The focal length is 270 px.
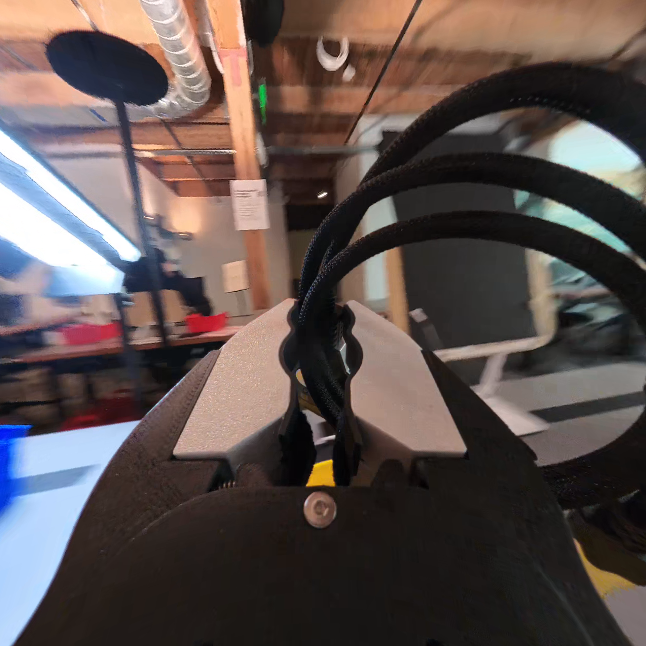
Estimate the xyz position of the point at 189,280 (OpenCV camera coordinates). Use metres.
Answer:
(-1.210, -0.390, 2.465)

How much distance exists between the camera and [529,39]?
2.75 meters

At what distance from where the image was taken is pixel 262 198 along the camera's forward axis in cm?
251.4

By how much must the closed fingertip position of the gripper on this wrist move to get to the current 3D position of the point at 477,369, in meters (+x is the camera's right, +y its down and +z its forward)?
(1.511, 0.469, 2.509)

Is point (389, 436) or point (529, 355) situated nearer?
point (389, 436)

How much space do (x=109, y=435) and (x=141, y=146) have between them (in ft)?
16.38

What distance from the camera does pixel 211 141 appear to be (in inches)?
162.72

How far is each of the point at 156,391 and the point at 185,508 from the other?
8.056ft

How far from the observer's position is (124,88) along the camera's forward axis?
45.77 inches

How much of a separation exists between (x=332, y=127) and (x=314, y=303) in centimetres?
564.5

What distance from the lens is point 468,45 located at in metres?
2.74

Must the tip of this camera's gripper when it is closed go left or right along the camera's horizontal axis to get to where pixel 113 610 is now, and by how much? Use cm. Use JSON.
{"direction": "left", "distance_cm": 2.9}

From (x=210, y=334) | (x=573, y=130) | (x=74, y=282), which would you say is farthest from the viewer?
(x=573, y=130)

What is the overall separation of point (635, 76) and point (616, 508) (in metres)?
5.73

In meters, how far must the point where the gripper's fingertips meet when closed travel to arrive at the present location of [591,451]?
0.59

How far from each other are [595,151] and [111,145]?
24.220 ft

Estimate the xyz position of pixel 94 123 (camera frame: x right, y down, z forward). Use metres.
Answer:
(-2.225, -1.943, 2.638)

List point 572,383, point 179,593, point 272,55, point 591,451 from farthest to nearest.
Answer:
point 272,55 → point 572,383 → point 591,451 → point 179,593

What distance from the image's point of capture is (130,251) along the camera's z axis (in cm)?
53.2

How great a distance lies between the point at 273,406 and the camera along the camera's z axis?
7.4 centimetres

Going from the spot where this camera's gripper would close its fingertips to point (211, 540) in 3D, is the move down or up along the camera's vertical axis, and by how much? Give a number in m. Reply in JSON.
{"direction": "down", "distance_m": 0.046}

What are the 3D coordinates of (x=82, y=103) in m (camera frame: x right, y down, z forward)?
(-2.126, -1.945, 2.397)

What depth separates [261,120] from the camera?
3.41 meters

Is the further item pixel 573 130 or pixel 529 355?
pixel 573 130

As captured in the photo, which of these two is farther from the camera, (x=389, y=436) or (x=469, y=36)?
(x=469, y=36)

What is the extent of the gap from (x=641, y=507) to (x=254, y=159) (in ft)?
9.60

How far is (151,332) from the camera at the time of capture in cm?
178.9
